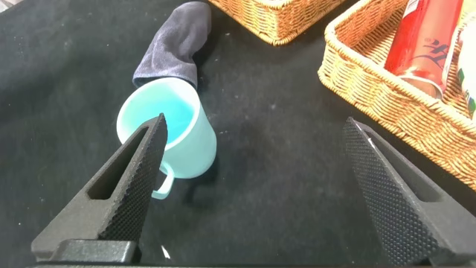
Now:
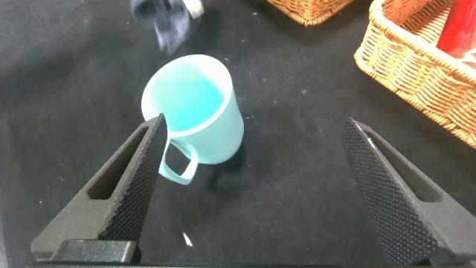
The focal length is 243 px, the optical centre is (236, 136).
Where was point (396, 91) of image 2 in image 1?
[354, 103]
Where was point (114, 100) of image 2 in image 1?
[94, 120]
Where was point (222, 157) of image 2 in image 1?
[197, 171]
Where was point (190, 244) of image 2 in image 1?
[168, 256]
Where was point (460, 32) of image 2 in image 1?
[403, 50]
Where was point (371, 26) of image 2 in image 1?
[328, 46]
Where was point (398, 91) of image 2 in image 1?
[356, 104]
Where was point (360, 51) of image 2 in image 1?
[322, 68]
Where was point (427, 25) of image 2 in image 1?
[380, 44]
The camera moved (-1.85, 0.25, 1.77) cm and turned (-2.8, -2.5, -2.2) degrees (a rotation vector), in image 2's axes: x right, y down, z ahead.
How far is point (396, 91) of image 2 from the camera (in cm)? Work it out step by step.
Same point in image 1: (354, 103)
Lens distortion: small
Without the rotation = (354, 103) rotated by (2.8, 2.5, 2.2) degrees = (370, 95)
Disparity in x = 370 - 396 = -26 px
Pixels from centre = 370 - 236 = 134 px
Depth = (focal length * move right - pixels from centre * move ahead) / disparity = (243 * (-1.85) - 134 * 1.77) / (-26) = (-449.55 - 237.18) / (-26) = -686.73 / (-26) = 26.4 cm
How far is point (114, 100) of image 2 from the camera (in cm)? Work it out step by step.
Same point in image 1: (94, 120)
Lens distortion: small
Without the rotation = (94, 120) rotated by (2.8, 2.5, 2.2) degrees = (108, 103)
Disparity in x = 108 - 114 = -6 px, too small to triangulate
Depth: about 34.5 cm
